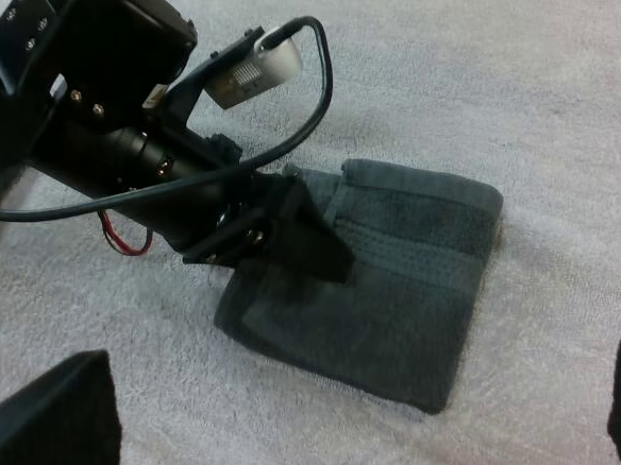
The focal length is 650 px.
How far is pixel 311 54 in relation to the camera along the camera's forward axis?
0.54 metres

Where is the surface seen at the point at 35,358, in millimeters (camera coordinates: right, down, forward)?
(-195, 90, 466)

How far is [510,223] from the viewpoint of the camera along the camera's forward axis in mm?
433

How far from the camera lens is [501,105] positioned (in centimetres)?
47.8

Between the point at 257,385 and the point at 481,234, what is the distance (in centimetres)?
17.8

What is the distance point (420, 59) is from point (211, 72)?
219mm

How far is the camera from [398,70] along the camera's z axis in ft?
1.69

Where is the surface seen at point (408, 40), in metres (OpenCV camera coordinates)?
(0.079, -0.154, 0.525)

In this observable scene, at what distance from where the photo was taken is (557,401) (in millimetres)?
375

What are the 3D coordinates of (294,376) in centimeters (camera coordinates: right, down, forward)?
(-1.1, 9.3, 41.7)

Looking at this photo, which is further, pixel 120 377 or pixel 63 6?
pixel 120 377

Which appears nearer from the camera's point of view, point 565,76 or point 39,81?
point 39,81

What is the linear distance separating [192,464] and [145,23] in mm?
265

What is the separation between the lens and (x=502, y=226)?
43.4cm

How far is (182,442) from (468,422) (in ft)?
0.59

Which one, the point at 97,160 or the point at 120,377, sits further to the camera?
the point at 120,377

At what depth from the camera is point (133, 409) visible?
431 mm

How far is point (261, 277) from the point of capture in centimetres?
44.4

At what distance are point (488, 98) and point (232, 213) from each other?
0.784ft

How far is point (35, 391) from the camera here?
0.08 m

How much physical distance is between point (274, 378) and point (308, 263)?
0.09 meters
